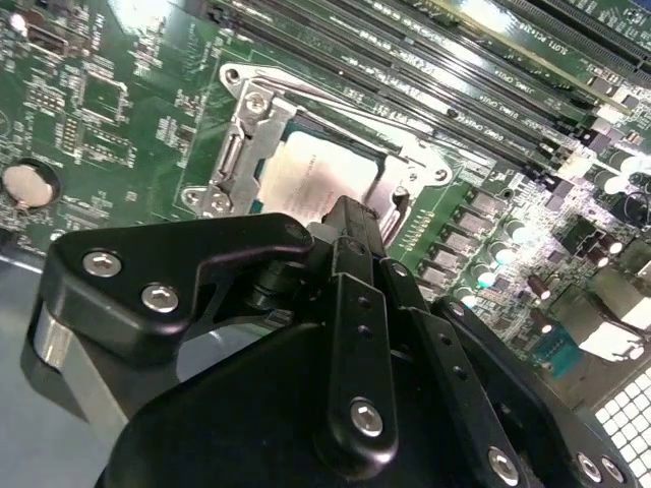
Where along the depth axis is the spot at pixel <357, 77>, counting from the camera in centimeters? 15.5
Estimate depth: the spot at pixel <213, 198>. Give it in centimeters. 17.7
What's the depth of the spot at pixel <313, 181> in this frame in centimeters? 16.9
